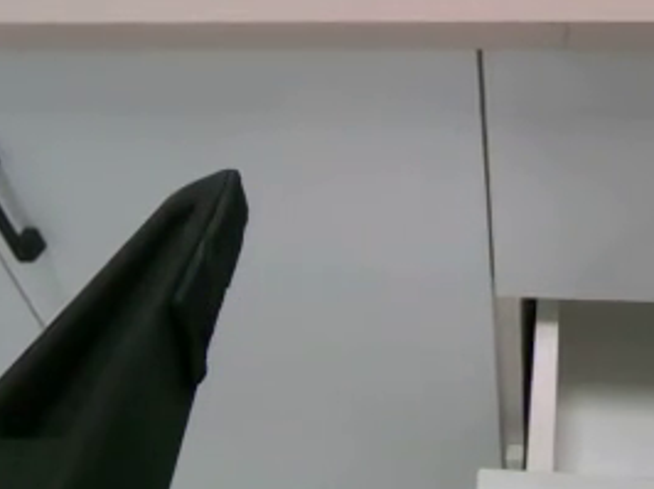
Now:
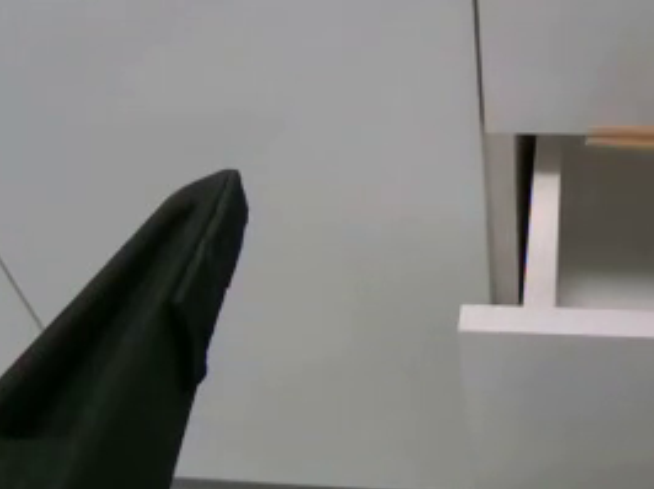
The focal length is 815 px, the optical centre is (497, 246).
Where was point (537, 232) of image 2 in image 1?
[539, 381]
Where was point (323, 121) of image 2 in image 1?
[360, 287]
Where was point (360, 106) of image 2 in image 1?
[391, 278]
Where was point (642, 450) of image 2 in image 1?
out of view
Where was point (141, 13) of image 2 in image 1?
hidden
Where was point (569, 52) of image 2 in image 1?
[566, 245]
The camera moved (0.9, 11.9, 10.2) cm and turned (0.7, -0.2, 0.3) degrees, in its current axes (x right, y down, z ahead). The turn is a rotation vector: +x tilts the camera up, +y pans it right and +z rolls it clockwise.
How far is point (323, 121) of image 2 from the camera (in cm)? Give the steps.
In image 1: (360, 287)
Lens distortion: small
Corrected for the turn = (360, 287) rotated by (-0.7, 0.2, -0.3) degrees = (363, 298)
Shift in y = 298 - 121 = 177 px
Pixels from centre = 298 - 246 = 52 px
Depth = (focal length × move down - pixels from centre × move ahead) / shift = (815 × 11.9 - 52 × 10.2) / 177 = (9698.5 - 530.4) / 177 = 9168.1 / 177 = 51.8 cm
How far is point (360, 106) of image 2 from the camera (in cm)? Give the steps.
In image 1: (391, 278)
Lens distortion: small
Corrected for the turn = (391, 278) rotated by (-0.7, 0.2, -0.3) degrees = (394, 289)
Shift in y = 289 - 106 = 183 px
Pixels from centre = 289 - 246 = 43 px
Depth = (focal length × move down - pixels from centre × move ahead) / shift = (815 × 11.9 - 43 × 10.2) / 183 = (9698.5 - 438.6) / 183 = 9259.9 / 183 = 50.6 cm
